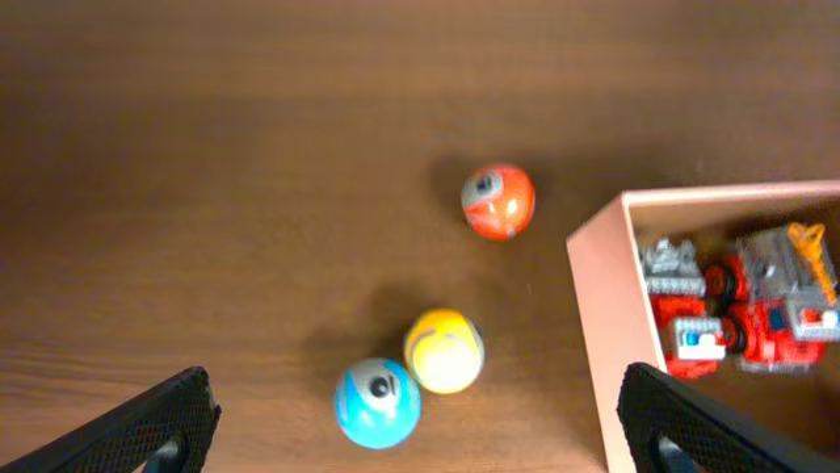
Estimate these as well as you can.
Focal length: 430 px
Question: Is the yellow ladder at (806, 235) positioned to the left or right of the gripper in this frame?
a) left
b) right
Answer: b) right

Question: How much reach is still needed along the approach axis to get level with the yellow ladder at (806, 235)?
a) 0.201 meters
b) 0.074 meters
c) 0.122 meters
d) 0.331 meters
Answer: a) 0.201 meters

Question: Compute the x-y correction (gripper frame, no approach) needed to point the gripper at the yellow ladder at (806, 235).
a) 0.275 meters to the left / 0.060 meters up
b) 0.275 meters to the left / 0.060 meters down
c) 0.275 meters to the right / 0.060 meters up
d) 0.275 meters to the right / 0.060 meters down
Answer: d) 0.275 meters to the right / 0.060 meters down

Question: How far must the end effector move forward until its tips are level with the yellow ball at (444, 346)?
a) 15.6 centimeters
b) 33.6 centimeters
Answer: a) 15.6 centimeters

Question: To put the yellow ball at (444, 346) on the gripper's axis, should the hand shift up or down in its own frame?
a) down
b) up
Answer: a) down

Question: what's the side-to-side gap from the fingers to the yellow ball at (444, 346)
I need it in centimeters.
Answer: 1.5 centimeters to the right

